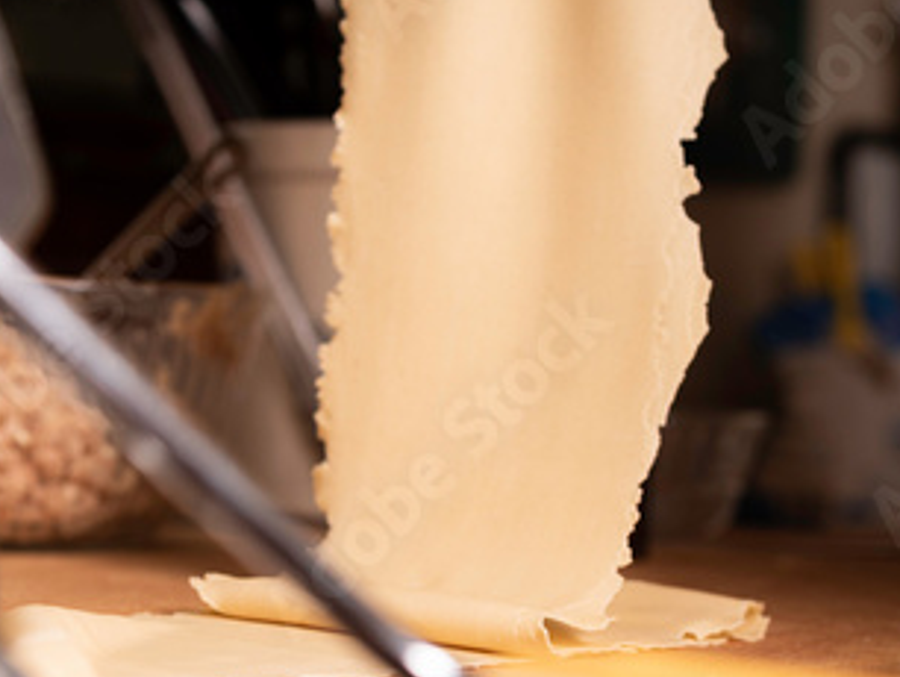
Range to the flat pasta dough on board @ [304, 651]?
44.1 in.
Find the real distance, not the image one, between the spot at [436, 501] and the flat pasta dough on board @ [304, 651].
4.7 in.
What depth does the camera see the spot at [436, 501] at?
47.7 in.
